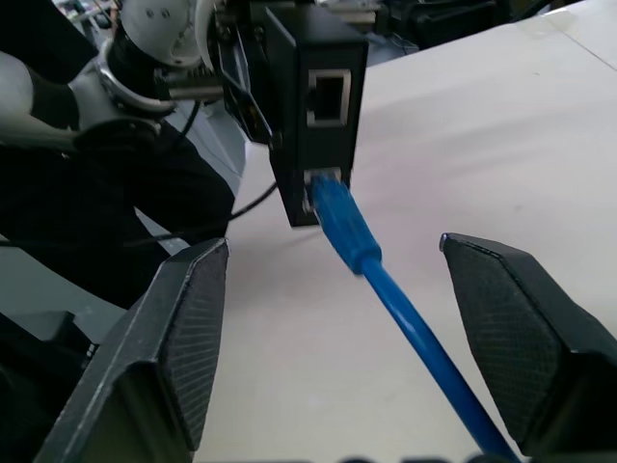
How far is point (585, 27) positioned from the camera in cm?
41.3

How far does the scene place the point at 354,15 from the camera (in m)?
0.165

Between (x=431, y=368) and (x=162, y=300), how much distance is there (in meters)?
0.051

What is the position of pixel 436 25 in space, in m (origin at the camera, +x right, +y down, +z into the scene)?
(0.350, -0.544, 0.992)

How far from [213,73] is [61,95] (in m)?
0.187

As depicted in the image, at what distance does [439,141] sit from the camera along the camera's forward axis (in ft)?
1.178

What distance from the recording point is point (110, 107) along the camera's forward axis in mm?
295

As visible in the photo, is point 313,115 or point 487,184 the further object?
point 487,184

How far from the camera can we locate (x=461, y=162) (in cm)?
32.5

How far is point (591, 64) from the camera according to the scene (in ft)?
1.186

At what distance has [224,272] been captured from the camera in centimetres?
9.7

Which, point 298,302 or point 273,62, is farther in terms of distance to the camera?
point 298,302

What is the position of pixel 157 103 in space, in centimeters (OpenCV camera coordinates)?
(-11.3, -9.9, 29.3)

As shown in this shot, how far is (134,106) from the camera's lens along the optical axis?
0.961 feet

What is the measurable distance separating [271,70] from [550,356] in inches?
4.32

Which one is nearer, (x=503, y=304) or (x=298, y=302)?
(x=503, y=304)

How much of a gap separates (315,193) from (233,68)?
61 mm
